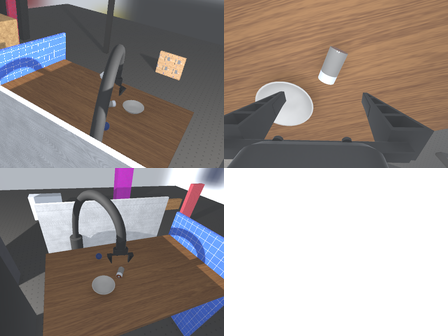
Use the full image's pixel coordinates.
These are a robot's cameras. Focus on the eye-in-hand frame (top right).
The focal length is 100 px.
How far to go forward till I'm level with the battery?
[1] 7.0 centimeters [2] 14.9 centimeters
1
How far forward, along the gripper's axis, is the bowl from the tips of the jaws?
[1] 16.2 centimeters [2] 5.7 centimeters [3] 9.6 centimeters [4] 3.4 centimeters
3
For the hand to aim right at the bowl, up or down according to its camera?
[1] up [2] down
2
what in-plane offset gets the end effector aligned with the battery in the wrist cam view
0.8 centimeters right and 1.3 centimeters up
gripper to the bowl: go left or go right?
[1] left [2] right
1
